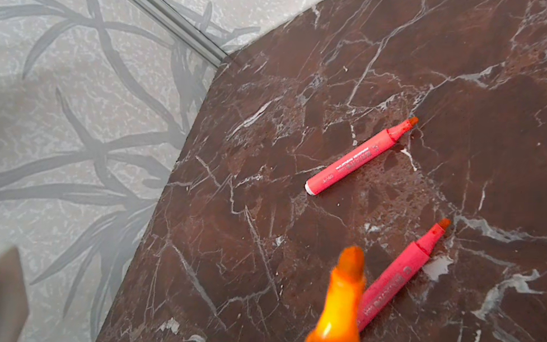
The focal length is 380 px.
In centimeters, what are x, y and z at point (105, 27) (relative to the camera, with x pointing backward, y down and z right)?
(-72.0, -25.2, -31.2)

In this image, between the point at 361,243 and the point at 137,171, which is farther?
the point at 137,171

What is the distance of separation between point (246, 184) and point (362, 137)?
0.181m

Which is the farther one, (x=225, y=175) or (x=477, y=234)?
(x=225, y=175)

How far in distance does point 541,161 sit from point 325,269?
0.179 m

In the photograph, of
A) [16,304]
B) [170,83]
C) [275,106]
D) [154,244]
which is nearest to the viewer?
[16,304]

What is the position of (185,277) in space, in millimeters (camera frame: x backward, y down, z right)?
(-499, 127, -111)

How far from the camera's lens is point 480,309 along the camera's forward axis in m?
0.220

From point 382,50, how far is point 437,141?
14.7cm

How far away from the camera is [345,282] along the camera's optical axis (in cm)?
8.5

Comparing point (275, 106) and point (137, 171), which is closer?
point (275, 106)

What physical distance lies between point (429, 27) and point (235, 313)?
0.330m

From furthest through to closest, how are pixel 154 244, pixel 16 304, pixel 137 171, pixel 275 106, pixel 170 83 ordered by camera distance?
pixel 170 83, pixel 137 171, pixel 154 244, pixel 275 106, pixel 16 304

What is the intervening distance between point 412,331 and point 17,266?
0.225m

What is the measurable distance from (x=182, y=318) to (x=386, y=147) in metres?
0.306

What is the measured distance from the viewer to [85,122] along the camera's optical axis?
0.693 meters

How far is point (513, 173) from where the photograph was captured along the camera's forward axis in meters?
0.238

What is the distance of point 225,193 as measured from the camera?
1.710 ft

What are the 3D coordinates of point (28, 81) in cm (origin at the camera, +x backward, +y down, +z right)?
(-64.5, -14.0, -40.1)

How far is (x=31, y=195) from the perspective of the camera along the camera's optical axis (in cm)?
63.9

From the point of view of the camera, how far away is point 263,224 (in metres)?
0.424

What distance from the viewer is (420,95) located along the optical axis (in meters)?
0.332

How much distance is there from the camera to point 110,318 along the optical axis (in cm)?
62.2
